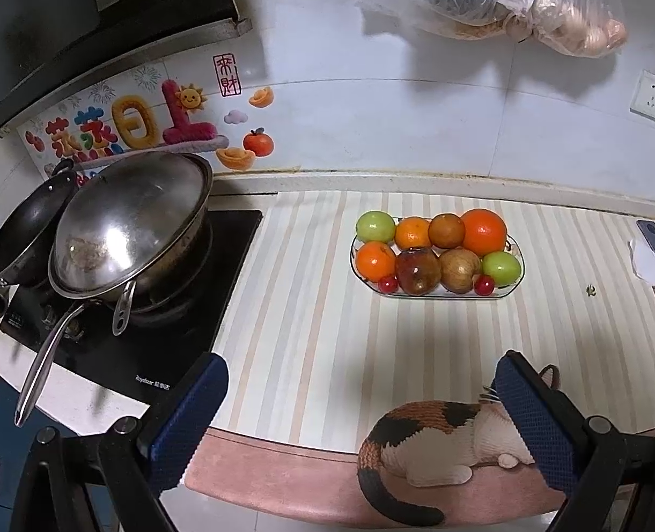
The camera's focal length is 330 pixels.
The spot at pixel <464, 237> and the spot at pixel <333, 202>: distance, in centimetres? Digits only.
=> 26.5
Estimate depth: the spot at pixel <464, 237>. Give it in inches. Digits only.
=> 17.9
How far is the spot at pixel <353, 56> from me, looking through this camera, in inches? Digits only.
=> 16.9
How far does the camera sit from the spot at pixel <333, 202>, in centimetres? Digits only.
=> 62.1
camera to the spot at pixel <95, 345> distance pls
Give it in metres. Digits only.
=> 0.470
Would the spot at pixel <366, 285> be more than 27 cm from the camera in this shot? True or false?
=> true
